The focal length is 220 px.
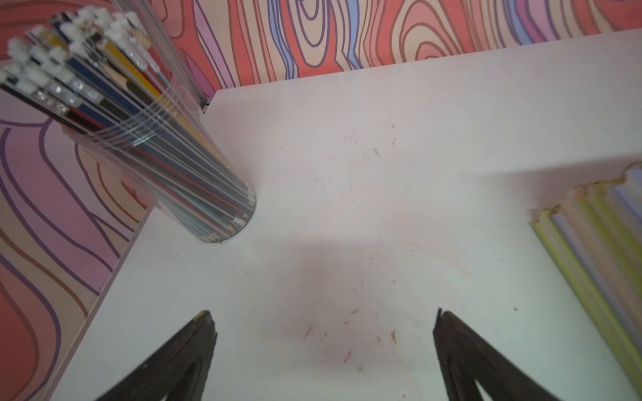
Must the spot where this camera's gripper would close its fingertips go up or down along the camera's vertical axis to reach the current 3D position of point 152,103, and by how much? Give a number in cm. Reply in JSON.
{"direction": "up", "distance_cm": 10.8}

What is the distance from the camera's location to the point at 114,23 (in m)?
0.127

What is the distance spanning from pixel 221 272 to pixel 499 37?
546 mm

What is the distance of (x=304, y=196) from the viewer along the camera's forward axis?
0.901 ft

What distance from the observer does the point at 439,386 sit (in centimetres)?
16.0

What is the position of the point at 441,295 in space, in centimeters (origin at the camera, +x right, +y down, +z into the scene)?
(10.2, 7.8, 19.1)

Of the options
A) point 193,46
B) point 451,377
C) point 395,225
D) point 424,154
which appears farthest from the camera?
point 193,46

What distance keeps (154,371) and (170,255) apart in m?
0.232

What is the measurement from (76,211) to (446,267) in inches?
16.50

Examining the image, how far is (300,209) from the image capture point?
26.5cm

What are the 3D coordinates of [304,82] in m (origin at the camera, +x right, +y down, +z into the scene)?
(-0.032, -0.203, 0.423)

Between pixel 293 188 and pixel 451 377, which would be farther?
pixel 293 188

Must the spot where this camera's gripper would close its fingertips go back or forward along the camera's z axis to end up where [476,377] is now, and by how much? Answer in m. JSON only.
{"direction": "back", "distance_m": 0.024}

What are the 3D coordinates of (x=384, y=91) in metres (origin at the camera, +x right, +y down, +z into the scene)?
(0.102, -0.162, 0.365)

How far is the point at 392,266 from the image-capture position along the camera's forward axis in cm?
21.1

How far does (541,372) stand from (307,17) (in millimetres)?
486

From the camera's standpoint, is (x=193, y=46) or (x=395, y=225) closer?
(x=395, y=225)

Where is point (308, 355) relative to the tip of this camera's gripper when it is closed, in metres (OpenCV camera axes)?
(-0.011, 0.070, 0.088)

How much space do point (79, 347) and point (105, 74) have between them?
249 mm

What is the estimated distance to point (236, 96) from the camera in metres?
0.437

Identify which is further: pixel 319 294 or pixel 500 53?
pixel 500 53

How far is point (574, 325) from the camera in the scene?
0.165 m

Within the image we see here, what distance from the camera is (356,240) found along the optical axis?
0.231 m

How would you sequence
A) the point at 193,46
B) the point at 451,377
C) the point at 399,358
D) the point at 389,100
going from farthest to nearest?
the point at 193,46 > the point at 389,100 > the point at 399,358 > the point at 451,377

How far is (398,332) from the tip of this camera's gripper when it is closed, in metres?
0.118

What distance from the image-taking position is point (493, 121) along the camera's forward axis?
0.288 metres
